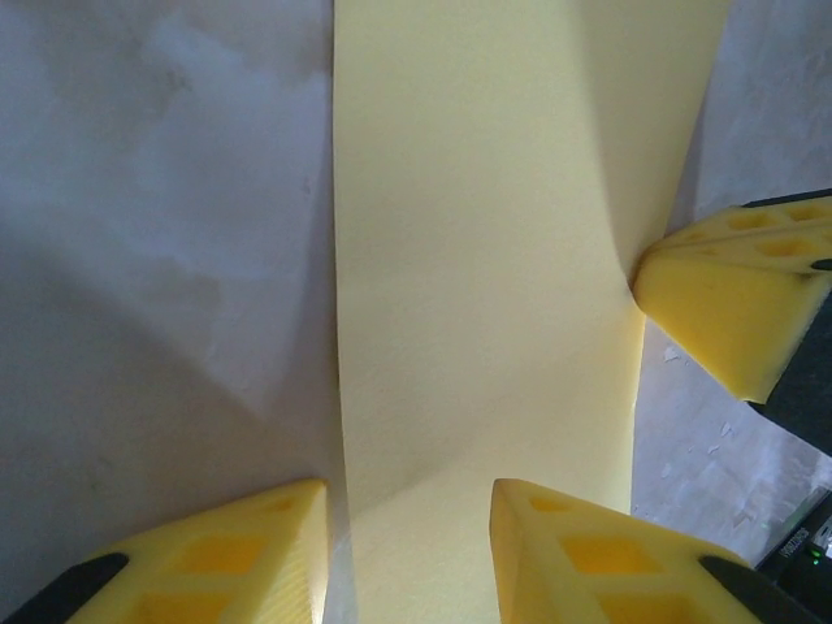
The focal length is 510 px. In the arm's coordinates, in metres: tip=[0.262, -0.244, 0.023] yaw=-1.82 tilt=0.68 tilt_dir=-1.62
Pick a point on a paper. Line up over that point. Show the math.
Paper: at (512, 135)
Going straight down, the gripper lands at: (382, 478)
Error right in the picture ≈ 0.028 m
Error up in the picture ≈ 0.064 m
Picture right, in the arm's axes = (cos(yaw), sin(yaw)) = (cos(-1.82), sin(-1.82)) = (-0.247, -0.969)
Picture up, in the arm's axes = (-sin(yaw), cos(yaw)) = (0.969, -0.247)
Move = error right · picture right + error up · picture up = 0.028 · (-0.247, -0.969) + 0.064 · (0.969, -0.247) = (0.055, -0.043) m
Target = tip + move = (0.262, -0.244) + (0.055, -0.043) = (0.317, -0.287) m
Length of the move = √(0.055² + (-0.043)²) = 0.070 m
Lined up before the move (within 0.02 m)? 0.070 ≥ 0.02, so no
